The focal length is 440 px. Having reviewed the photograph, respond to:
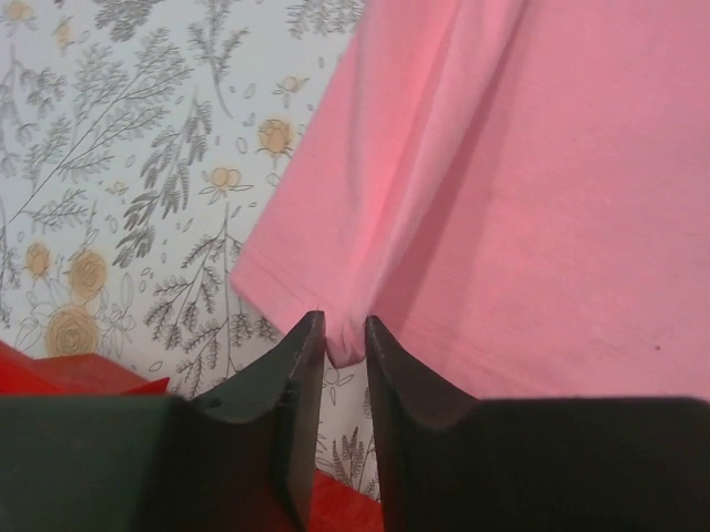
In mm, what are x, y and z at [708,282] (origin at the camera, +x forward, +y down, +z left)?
(186, 5, -157)

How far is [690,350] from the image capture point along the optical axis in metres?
0.187

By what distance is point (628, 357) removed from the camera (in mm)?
192

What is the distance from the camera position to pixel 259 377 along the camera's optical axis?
89 mm

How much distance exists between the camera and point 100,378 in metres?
0.215

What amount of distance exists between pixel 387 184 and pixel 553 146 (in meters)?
0.079

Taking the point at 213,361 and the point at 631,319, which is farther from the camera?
the point at 213,361

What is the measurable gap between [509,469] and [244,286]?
0.213 m

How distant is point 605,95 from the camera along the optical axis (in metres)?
0.198

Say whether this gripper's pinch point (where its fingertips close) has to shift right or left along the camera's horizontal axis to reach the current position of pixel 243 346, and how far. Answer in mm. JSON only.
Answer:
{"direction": "left", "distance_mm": 54}

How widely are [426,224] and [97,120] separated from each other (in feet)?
0.692

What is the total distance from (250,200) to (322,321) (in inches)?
4.53

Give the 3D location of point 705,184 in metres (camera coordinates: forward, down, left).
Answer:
(0.188, -0.037, -0.157)

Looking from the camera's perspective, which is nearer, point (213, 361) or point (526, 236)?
point (526, 236)

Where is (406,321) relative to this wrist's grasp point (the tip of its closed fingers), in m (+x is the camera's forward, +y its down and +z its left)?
(0.065, 0.008, -0.031)

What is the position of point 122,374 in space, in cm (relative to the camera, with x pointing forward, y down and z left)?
(23.6, 5.7, 12.2)

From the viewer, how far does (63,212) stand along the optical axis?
26.8 centimetres

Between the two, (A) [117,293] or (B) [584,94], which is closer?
(B) [584,94]

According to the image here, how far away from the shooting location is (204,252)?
0.244 m

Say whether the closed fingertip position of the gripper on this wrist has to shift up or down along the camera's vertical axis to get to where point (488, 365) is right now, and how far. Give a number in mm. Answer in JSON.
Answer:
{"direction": "down", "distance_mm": 27}

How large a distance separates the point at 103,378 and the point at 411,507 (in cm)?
20.3

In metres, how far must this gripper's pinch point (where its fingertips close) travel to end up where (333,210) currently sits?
0.082

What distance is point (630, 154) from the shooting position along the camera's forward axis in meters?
0.195

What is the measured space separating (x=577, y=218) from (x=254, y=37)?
0.641 ft

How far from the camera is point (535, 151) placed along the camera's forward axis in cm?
20.5
